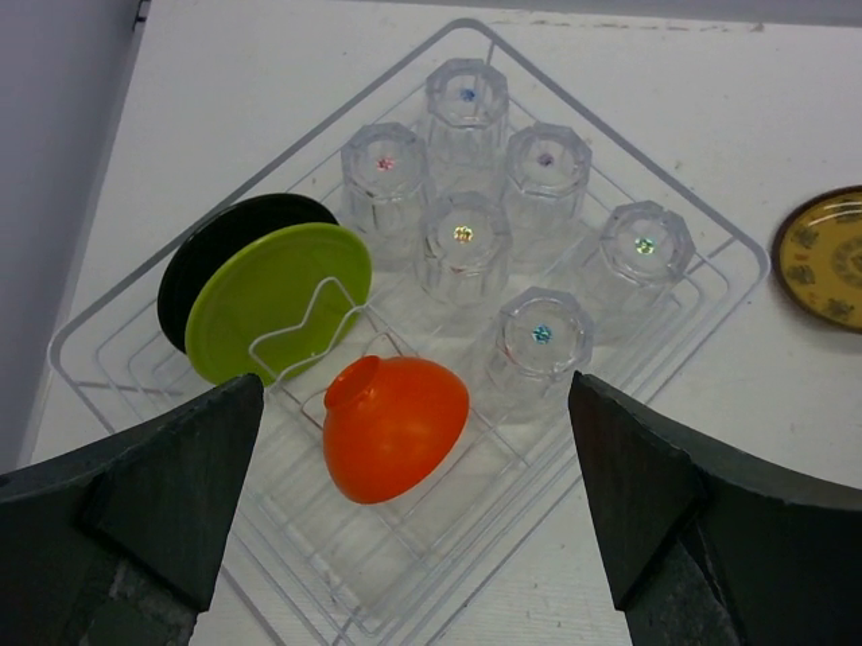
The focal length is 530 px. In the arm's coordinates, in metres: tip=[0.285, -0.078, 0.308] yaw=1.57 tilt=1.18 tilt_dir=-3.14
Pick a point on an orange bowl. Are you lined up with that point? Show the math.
Orange bowl: pixel (396, 411)
Going straight down, the gripper lands at: (423, 465)
Gap right in the picture ≈ -0.017 m
Gap up in the picture ≈ 0.033 m
Picture right, in the arm's axes = (cos(yaw), sin(yaw)) = (cos(1.57), sin(1.57)) = (0.001, 1.000)
Picture up, in the arm's axes = (-sin(yaw), cos(yaw)) = (-1.000, 0.001)
Move = gap right · picture right + gap up · picture up = -0.017 · (0.001, 1.000) + 0.033 · (-1.000, 0.001) = (-0.033, -0.017) m
Target = tip + move = (0.285, -0.078) + (-0.033, -0.017) = (0.252, -0.095) m
Length of the move = √((-0.033)² + (-0.017)²) = 0.037 m
Lined up (within 0.02 m)? 0.037 ≥ 0.02, so no
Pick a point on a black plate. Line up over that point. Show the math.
Black plate: pixel (232, 229)
Going straight down, the gripper lands at: (423, 465)
Gap right in the picture ≈ -0.127 m
Gap up in the picture ≈ 0.149 m
Picture right, in the arm's axes = (cos(yaw), sin(yaw)) = (cos(1.57), sin(1.57)) = (0.001, 1.000)
Picture up, in the arm's axes = (-sin(yaw), cos(yaw)) = (-1.000, 0.001)
Move = gap right · picture right + gap up · picture up = -0.127 · (0.001, 1.000) + 0.149 · (-1.000, 0.001) = (-0.149, -0.127) m
Target = tip + move = (0.285, -0.078) + (-0.149, -0.127) = (0.136, -0.205) m
Length of the move = √((-0.149)² + (-0.127)²) = 0.196 m
Lined up already (within 0.02 m)? 0.196 ≥ 0.02, so no
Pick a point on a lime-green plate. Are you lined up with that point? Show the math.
Lime-green plate: pixel (259, 295)
Going straight down, the gripper lands at: (423, 465)
Gap right in the picture ≈ -0.112 m
Gap up in the picture ≈ 0.112 m
Picture right, in the arm's axes = (cos(yaw), sin(yaw)) = (cos(1.57), sin(1.57)) = (0.001, 1.000)
Picture up, in the arm's axes = (-sin(yaw), cos(yaw)) = (-1.000, 0.001)
Move = gap right · picture right + gap up · picture up = -0.112 · (0.001, 1.000) + 0.112 · (-1.000, 0.001) = (-0.112, -0.112) m
Target = tip + move = (0.285, -0.078) + (-0.112, -0.112) = (0.173, -0.190) m
Length of the move = √((-0.112)² + (-0.112)²) = 0.158 m
Lined up (within 0.02 m)? 0.158 ≥ 0.02, so no
